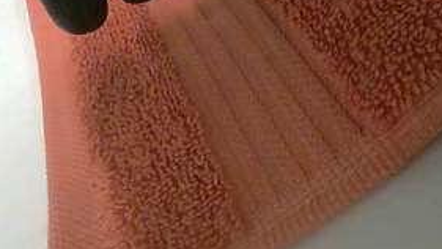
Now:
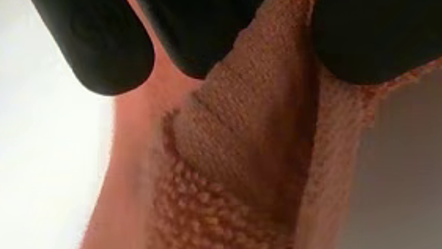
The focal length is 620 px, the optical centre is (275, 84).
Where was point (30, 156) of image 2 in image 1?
out of view
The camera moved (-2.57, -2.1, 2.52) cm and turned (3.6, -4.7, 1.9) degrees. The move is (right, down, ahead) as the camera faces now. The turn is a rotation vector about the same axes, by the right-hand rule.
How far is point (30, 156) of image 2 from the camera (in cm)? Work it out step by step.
Match in image 1: out of view, so can't triangulate
Depth ~ 28.6 cm
